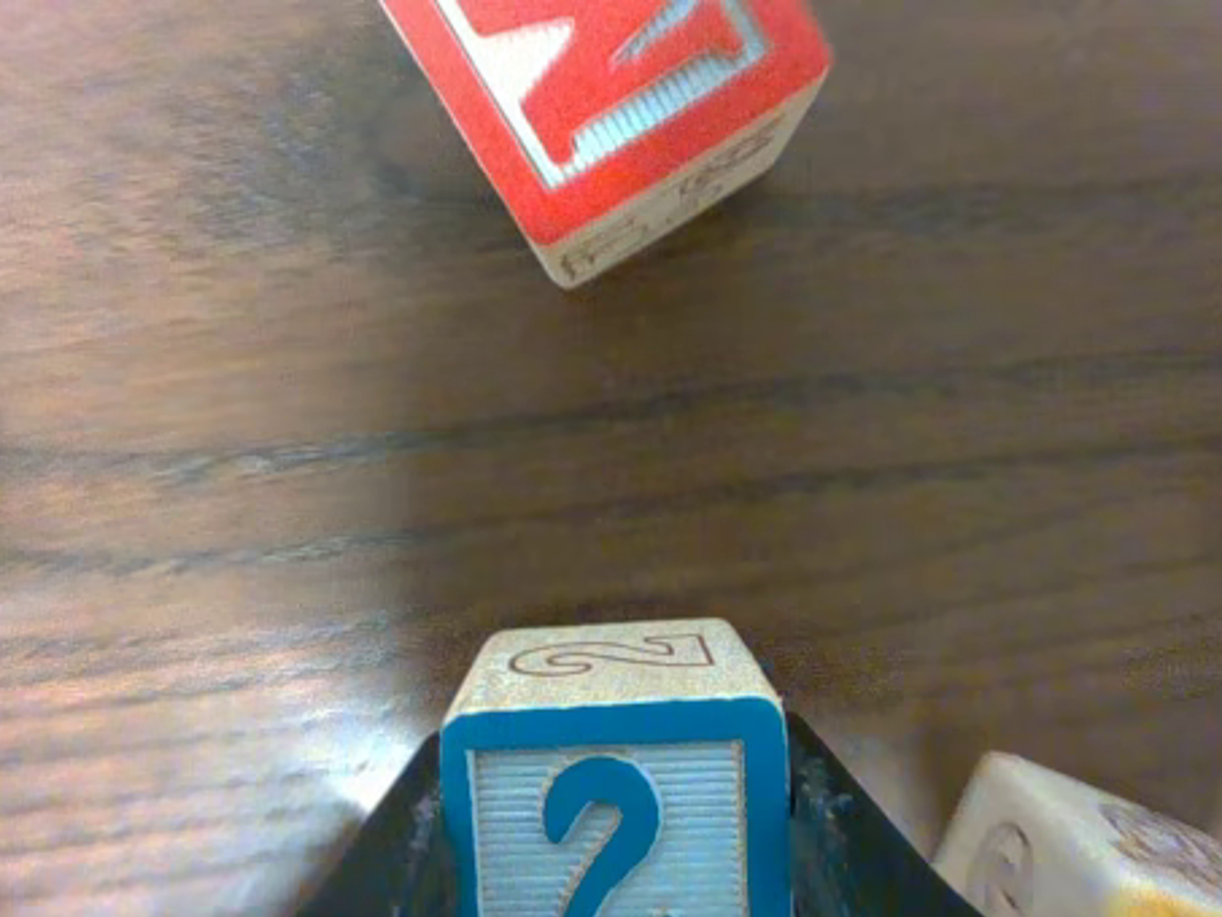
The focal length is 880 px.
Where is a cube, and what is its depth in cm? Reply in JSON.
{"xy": [1107, 885], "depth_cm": 8.1}
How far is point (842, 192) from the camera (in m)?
0.106
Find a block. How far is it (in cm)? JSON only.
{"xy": [616, 726], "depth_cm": 7.8}
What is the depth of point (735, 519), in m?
0.109
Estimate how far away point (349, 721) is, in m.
0.113
